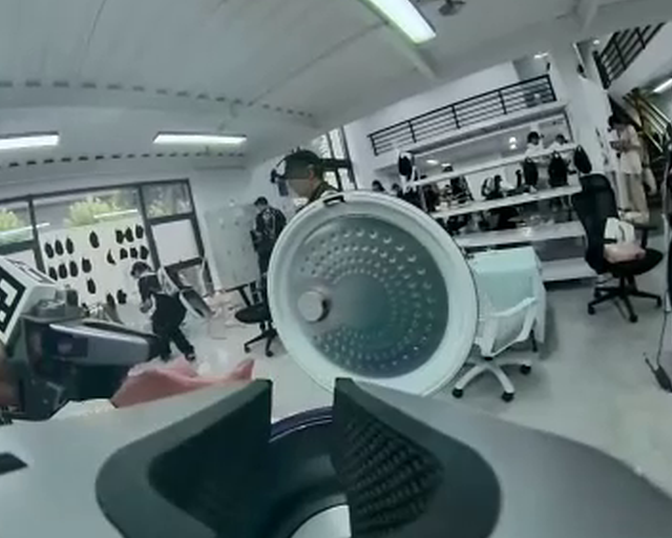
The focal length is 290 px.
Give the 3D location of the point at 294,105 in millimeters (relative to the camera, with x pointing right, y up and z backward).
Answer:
(-540, 2252, -3577)

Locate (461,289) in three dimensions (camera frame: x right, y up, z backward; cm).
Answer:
(12.8, -2.2, -28.7)

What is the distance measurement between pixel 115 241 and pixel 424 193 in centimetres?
452.6

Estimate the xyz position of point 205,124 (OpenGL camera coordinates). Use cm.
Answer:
(-165.9, 184.0, -318.3)

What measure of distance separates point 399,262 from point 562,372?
1963 millimetres

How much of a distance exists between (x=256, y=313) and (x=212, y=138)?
2.147 meters

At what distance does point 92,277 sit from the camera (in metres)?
3.385

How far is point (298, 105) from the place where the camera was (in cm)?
360.3

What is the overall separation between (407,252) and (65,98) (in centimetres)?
304.5

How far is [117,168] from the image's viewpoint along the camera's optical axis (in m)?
3.471

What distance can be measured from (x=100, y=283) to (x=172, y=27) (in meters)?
3.656

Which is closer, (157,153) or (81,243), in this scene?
(81,243)

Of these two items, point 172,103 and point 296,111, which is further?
point 296,111

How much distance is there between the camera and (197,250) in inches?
180.54

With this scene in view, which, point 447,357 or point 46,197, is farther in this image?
point 46,197

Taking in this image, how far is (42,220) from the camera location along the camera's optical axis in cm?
281.4

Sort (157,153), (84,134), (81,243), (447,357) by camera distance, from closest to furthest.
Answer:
(447,357) → (84,134) → (81,243) → (157,153)

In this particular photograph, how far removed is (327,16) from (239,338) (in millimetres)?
3519

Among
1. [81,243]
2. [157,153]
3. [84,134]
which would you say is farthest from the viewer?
[157,153]

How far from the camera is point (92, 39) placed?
3.999ft

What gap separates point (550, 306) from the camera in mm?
2400

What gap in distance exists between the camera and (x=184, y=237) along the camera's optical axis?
14.465 ft

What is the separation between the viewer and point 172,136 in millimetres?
2619
